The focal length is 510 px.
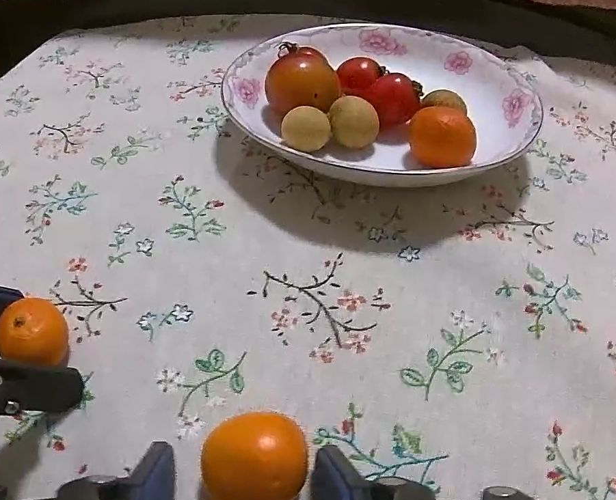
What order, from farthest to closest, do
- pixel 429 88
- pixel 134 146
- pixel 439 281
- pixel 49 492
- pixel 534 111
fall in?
pixel 429 88, pixel 134 146, pixel 534 111, pixel 439 281, pixel 49 492

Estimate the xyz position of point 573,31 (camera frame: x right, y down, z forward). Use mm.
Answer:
(218, -185, 348)

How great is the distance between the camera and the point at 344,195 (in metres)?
0.26

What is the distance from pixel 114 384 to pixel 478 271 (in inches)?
6.23

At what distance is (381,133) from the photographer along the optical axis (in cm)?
28.3

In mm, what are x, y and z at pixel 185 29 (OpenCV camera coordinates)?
(-102, -202, 420)

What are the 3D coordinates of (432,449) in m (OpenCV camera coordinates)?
(0.044, 0.067, 0.162)

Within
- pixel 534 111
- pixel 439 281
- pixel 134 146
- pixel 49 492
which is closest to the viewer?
pixel 49 492

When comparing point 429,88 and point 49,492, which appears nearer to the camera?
point 49,492

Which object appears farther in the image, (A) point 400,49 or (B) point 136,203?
(A) point 400,49

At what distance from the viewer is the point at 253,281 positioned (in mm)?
215

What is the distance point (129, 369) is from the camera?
18.4 cm

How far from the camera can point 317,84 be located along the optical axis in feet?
0.87

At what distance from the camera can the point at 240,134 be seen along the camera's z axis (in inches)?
11.64

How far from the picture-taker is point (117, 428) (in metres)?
0.17

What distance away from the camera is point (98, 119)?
317mm

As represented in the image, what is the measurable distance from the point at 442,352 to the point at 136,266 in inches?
5.42

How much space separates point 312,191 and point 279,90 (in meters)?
0.06

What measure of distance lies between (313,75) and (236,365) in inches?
6.42

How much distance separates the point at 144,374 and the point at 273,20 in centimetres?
33.9

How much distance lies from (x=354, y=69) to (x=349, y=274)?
5.69 inches

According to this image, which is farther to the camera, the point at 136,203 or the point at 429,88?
the point at 429,88

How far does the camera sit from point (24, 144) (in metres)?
0.30
